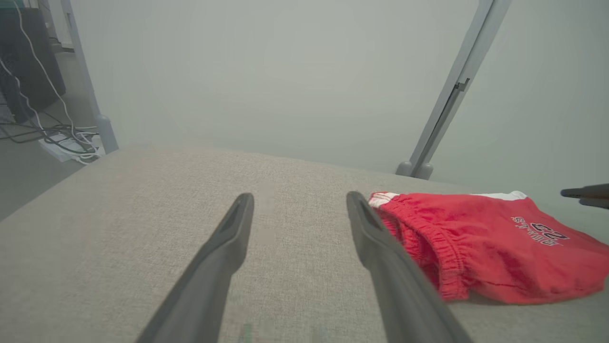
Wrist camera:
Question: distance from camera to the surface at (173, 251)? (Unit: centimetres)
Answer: 20.1 centimetres

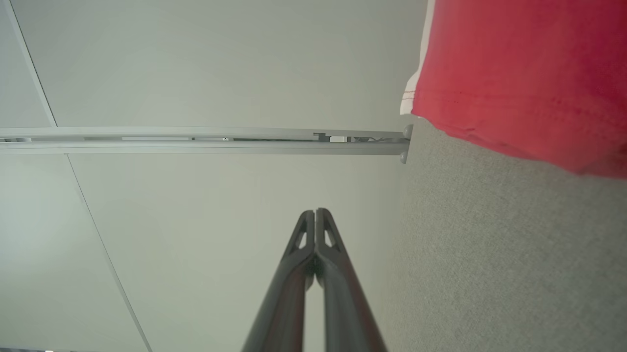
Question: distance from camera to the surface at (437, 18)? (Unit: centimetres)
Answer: 15.4 centimetres

